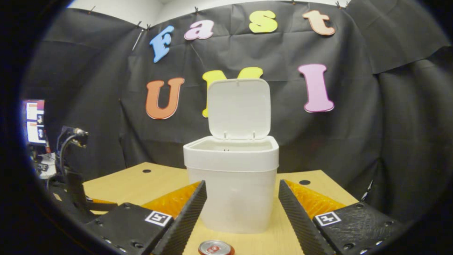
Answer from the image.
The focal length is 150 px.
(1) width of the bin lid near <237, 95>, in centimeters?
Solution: about 19.0cm
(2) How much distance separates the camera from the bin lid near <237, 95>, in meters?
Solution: about 0.439m
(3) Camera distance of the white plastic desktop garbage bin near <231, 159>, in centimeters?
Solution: about 26.4cm
